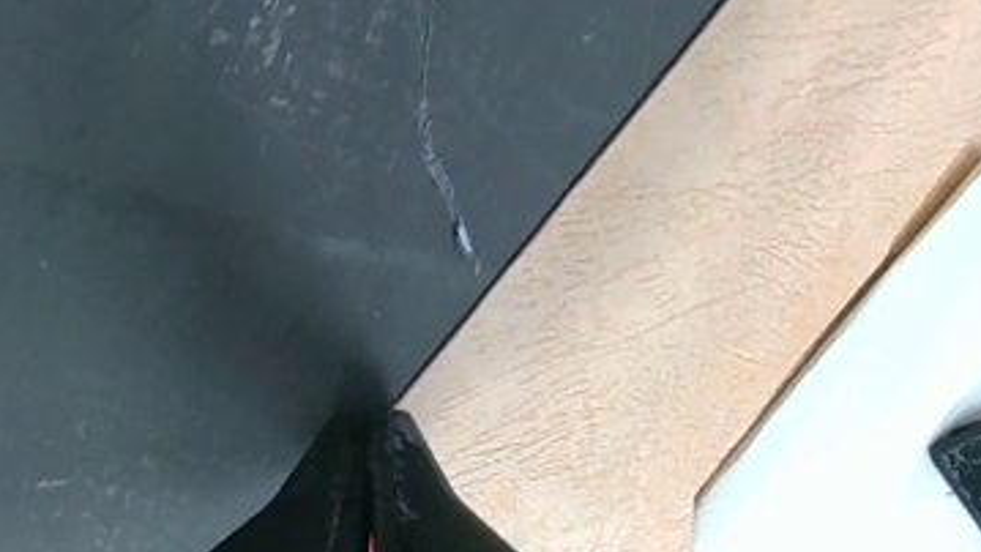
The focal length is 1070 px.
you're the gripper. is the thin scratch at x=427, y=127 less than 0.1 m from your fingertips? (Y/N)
Y.
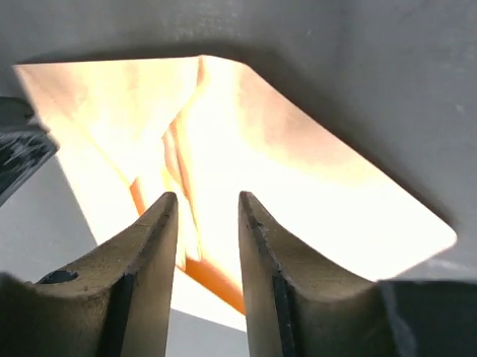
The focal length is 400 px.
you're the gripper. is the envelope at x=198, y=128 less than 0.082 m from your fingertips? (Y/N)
Y.
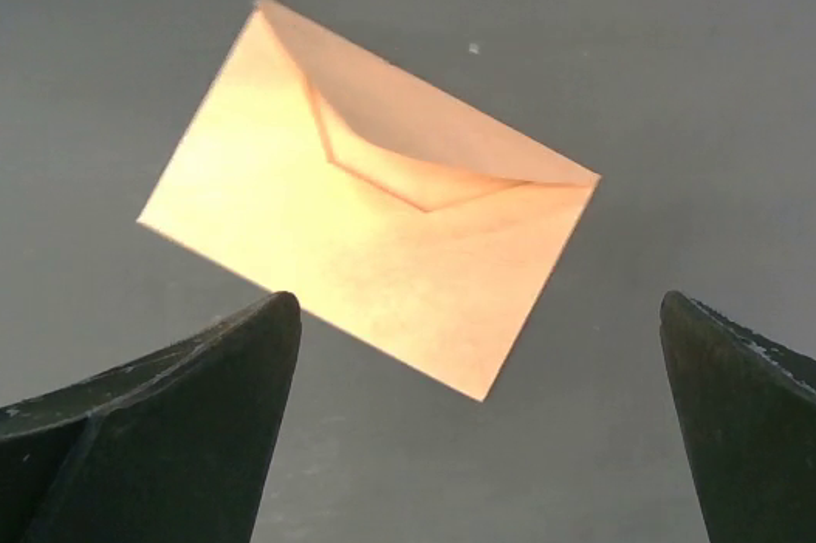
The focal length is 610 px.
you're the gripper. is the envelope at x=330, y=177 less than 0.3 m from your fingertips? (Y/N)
Y.
